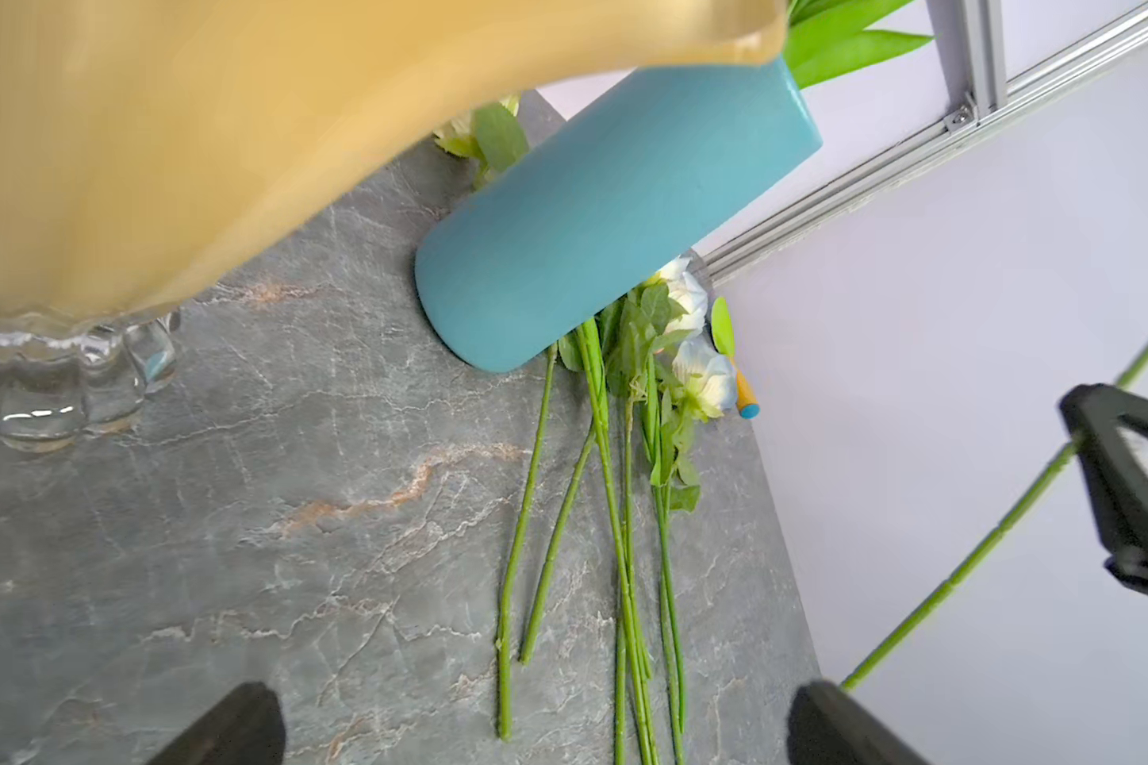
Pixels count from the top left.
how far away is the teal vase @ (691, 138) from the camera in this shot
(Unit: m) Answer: In camera coordinates, the teal vase @ (691, 138) has a depth of 0.233 m.
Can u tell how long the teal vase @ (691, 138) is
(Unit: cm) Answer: Based on the photo, the length of the teal vase @ (691, 138) is estimated at 20.7 cm.
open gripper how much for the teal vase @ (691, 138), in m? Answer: The real-world width of the teal vase @ (691, 138) is close to 0.082 m.
